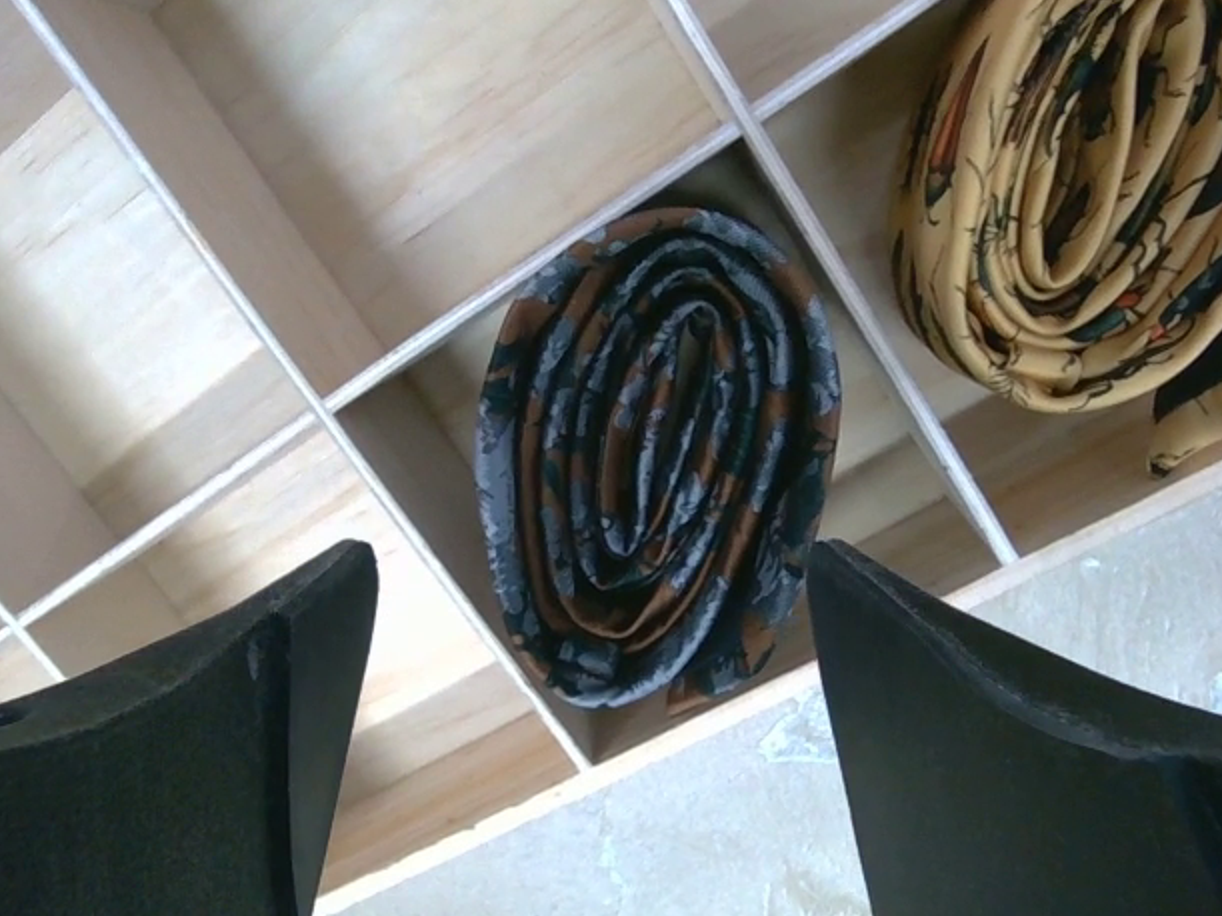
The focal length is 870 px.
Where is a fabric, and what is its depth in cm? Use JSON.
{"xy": [657, 407], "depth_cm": 18.3}
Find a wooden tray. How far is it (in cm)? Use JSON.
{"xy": [193, 151], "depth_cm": 20.1}
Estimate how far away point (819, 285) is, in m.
0.211
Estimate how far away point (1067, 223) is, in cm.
17.6
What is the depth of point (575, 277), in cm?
17.3
